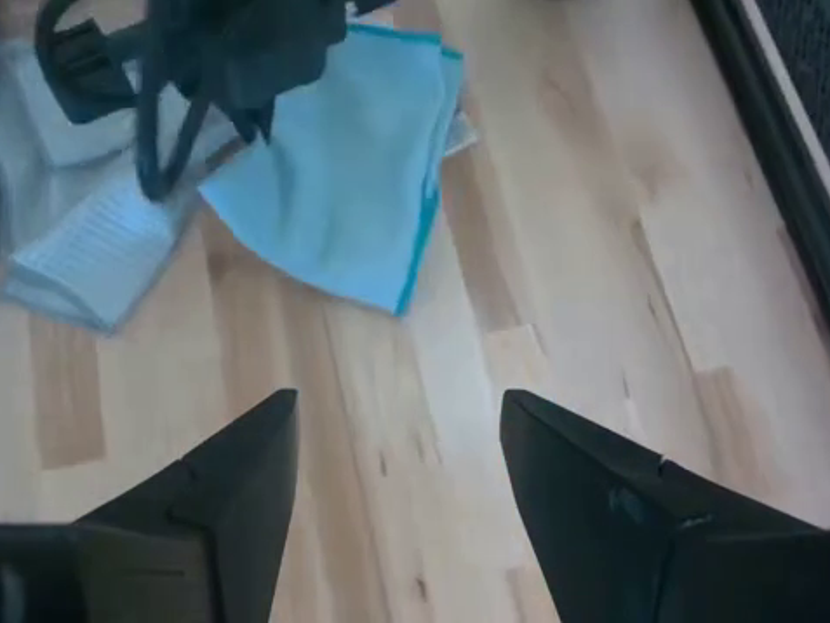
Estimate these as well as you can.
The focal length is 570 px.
Q: How far is the light blue towel @ <343, 162> from my fingertips in cm? Digits only.
A: 31.6
